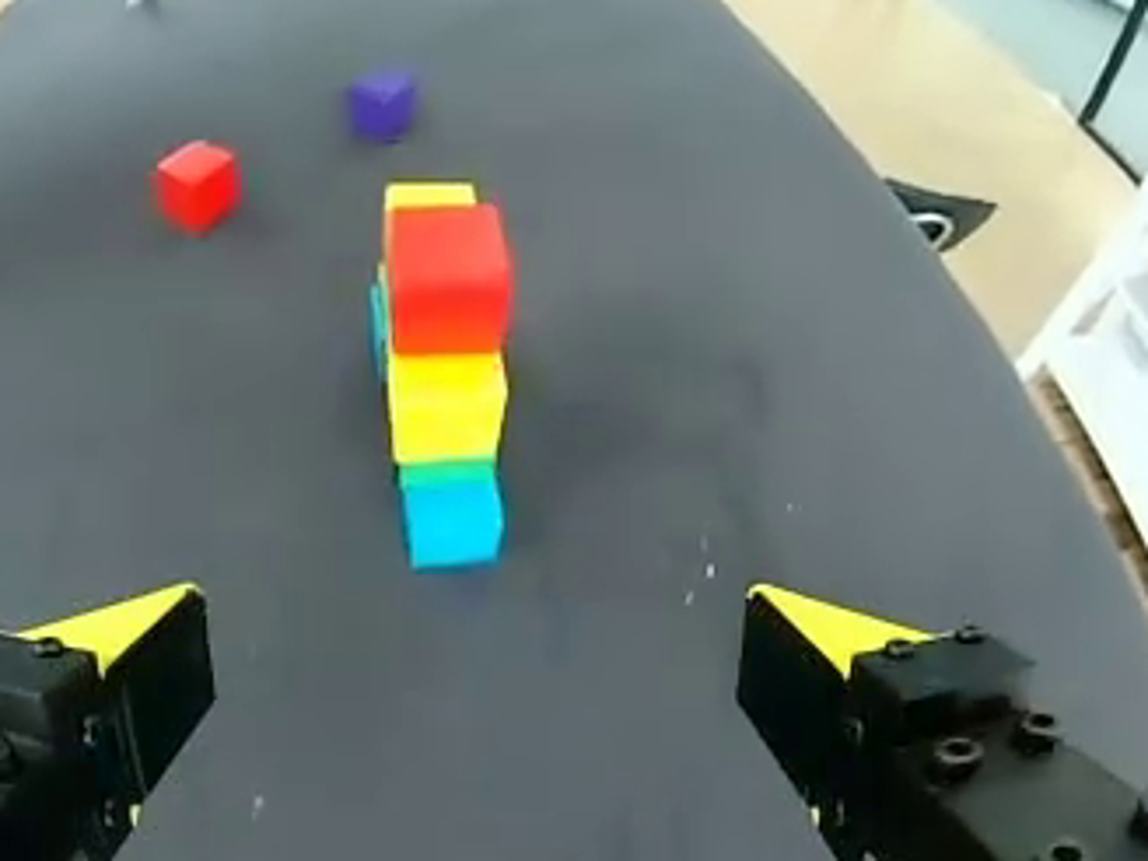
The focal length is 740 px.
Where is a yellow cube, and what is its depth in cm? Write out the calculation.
Position in the image: (446, 397)
Endpoints: (390, 409), (505, 409)
Apparent size = 505 - 390 = 115 px
Real size ≈ 3.2 cm
Distance from the camera = focal length · real size / apparent size = 740 · 3.2 / 115 = 20.6 cm
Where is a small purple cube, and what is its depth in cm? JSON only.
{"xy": [383, 99], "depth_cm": 39.8}
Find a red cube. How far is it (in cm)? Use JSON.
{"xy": [194, 187], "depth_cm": 33.4}
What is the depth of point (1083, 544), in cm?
26.9
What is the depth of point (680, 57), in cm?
52.3
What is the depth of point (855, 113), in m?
2.122
